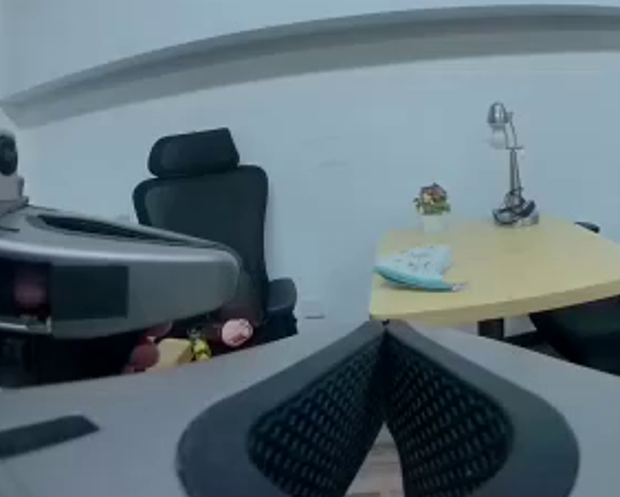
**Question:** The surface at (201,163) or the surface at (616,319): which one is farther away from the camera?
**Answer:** the surface at (201,163)

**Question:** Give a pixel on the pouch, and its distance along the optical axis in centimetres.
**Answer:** (418,267), 68cm

